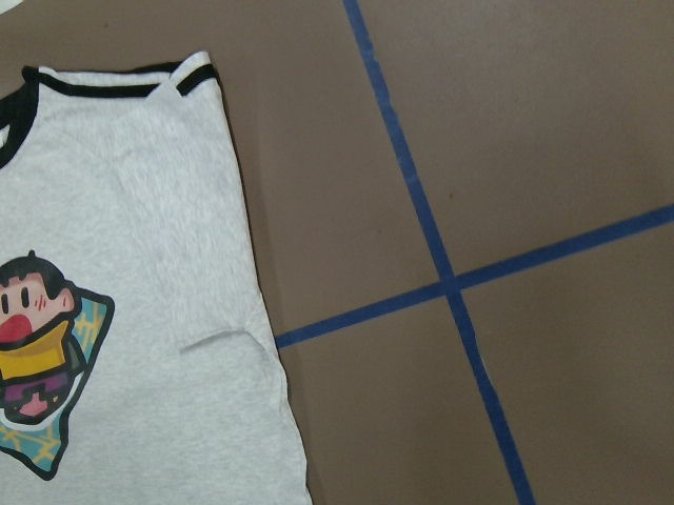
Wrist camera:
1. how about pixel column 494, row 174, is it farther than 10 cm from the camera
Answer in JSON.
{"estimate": true}
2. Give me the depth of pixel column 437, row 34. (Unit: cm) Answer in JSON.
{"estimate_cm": 33.6}
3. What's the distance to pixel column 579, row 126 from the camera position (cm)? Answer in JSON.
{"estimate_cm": 30.2}
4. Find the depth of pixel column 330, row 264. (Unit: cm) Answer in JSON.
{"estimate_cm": 35.5}
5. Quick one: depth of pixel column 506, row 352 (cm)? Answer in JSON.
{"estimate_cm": 31.1}
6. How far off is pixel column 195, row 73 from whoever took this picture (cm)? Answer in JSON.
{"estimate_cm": 37.6}
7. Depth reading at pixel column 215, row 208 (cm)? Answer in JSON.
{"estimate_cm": 38.4}
